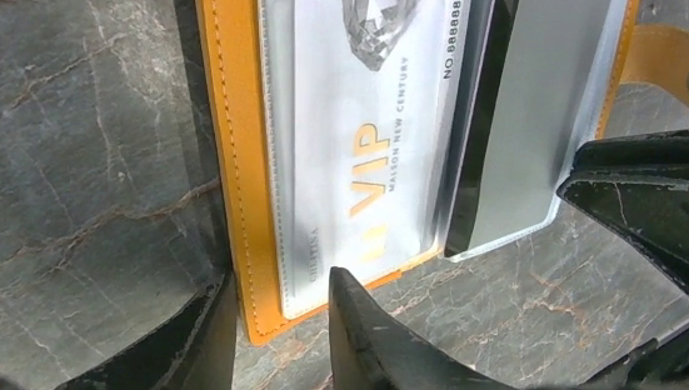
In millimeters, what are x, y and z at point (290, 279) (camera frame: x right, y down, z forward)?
(-15, 24, 150)

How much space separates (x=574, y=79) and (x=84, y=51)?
0.491ft

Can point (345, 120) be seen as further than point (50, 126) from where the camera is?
Yes

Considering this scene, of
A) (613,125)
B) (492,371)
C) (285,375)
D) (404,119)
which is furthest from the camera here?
(492,371)

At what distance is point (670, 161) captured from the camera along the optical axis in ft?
0.59

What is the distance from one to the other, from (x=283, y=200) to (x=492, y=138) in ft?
0.23

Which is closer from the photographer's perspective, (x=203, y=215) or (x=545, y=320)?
(x=203, y=215)

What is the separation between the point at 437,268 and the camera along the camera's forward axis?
0.670 ft

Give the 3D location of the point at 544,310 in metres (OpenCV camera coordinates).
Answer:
(0.096, 0.056, 0.271)

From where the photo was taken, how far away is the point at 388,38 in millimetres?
134

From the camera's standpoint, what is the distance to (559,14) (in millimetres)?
166

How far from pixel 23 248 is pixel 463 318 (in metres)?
0.17

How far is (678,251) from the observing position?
0.18 meters

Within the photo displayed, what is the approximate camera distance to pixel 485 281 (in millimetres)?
228

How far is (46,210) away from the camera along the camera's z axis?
0.365 feet

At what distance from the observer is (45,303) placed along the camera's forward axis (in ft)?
0.39

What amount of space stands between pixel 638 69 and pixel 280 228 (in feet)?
0.49

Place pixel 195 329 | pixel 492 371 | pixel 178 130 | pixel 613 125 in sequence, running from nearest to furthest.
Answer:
pixel 195 329
pixel 178 130
pixel 613 125
pixel 492 371

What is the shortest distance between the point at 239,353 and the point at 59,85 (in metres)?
0.10

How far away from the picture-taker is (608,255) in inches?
11.24

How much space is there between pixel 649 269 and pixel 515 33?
22.9 cm

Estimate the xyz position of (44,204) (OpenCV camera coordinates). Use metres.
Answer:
(-0.065, 0.002, 0.110)

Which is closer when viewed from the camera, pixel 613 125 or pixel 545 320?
pixel 613 125
